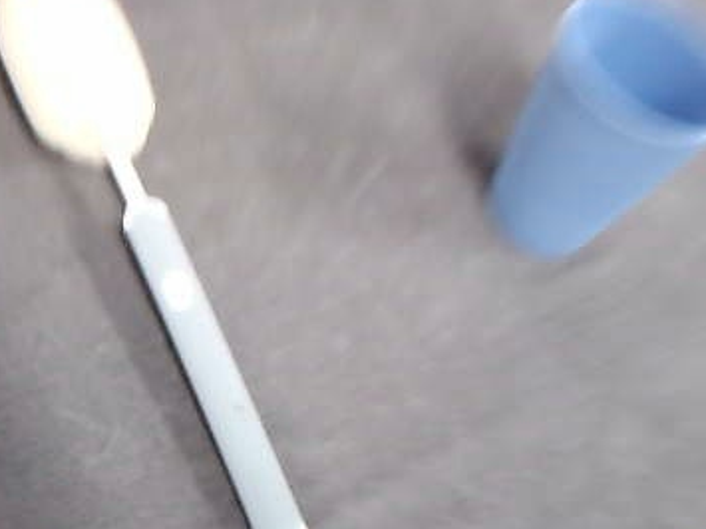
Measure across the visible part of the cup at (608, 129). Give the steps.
Actual span ≈ 7.1 cm
Opposite edges: (550, 56), (653, 185)
Span in the image = sqrt((653 - 550)^2 + (185 - 56)^2) = 165 px
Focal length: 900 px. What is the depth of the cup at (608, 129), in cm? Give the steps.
Distance = focal length * actual span / span in the image = 900 * 7.1 / 165 = 38.7 cm
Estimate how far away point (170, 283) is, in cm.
36.3
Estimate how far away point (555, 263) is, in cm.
45.1
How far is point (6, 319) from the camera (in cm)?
35.8
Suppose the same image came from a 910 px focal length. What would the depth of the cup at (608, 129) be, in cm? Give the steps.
Distance = focal length * actual span / span in the image = 910 * 7.1 / 165 = 39.2 cm
